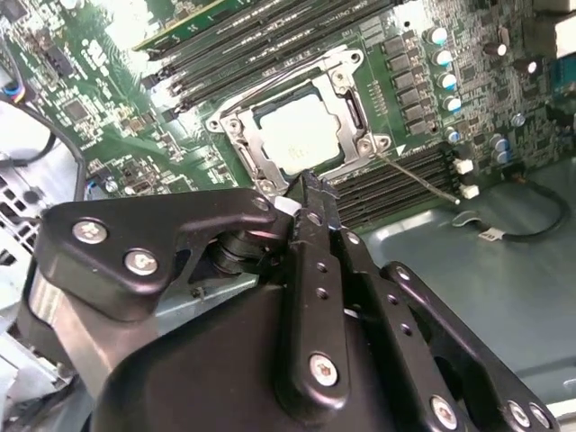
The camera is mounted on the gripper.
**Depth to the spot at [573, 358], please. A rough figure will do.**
Looks like 0.15 metres.

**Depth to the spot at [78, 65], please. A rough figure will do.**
Looks like 0.21 metres.

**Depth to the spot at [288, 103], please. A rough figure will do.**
Looks like 0.21 metres.

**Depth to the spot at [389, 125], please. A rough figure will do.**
Looks like 0.23 metres.

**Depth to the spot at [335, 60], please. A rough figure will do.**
Looks like 0.20 metres.

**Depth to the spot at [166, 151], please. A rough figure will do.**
Looks like 0.23 metres.

